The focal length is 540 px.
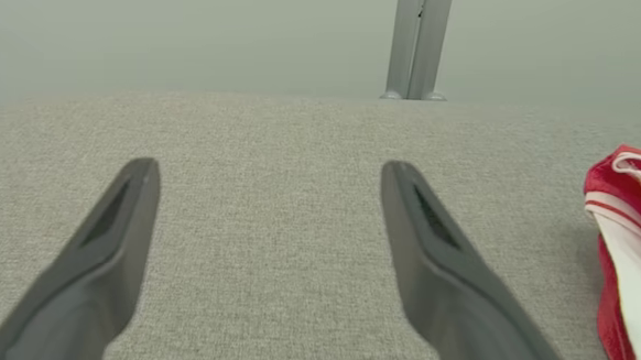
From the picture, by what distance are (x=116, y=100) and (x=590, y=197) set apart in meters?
0.370

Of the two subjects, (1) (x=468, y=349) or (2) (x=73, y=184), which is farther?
(2) (x=73, y=184)

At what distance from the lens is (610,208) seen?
28.8 centimetres

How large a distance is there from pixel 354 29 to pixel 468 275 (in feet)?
2.412

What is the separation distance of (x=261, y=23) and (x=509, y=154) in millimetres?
465

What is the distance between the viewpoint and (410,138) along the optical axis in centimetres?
41.9

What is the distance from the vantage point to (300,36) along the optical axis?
0.776 metres

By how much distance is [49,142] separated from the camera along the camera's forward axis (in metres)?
0.388

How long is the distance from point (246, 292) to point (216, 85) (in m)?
0.575

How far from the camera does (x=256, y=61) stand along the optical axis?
790mm

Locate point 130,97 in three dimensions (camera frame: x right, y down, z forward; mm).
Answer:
(-171, -75, 468)

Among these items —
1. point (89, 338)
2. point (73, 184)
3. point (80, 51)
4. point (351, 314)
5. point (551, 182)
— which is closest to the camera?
point (89, 338)

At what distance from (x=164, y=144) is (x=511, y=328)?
1.138ft

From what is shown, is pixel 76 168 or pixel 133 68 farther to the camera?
pixel 133 68

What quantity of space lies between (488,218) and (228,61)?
1.793ft

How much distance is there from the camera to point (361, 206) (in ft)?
1.101

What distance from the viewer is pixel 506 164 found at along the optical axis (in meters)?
0.394

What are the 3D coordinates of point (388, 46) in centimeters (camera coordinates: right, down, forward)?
(10.0, -19.8, 79.8)

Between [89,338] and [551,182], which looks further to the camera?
[551,182]

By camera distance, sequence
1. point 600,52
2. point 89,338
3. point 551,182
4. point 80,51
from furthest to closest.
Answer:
1. point 600,52
2. point 80,51
3. point 551,182
4. point 89,338

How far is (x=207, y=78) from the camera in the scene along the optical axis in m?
0.795

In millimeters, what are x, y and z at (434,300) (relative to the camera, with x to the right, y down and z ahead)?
(17, 18, 84)

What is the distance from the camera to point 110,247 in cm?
7.8
